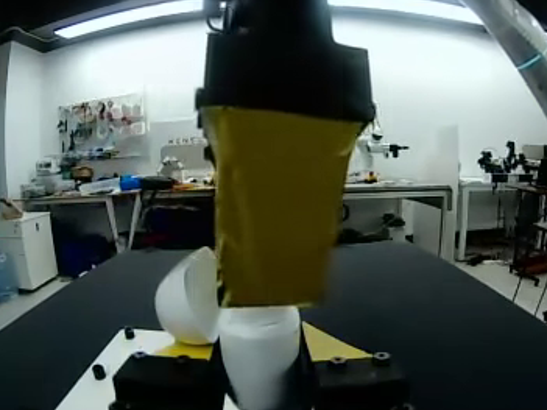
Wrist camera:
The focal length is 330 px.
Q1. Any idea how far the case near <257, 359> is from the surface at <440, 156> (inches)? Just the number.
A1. 123.3

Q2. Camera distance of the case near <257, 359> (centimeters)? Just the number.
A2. 10.4

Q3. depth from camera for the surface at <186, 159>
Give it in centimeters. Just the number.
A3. 306.3

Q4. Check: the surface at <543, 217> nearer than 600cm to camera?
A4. yes

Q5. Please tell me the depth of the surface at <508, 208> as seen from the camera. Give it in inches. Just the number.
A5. 120.2

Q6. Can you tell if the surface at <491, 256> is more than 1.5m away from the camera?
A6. yes

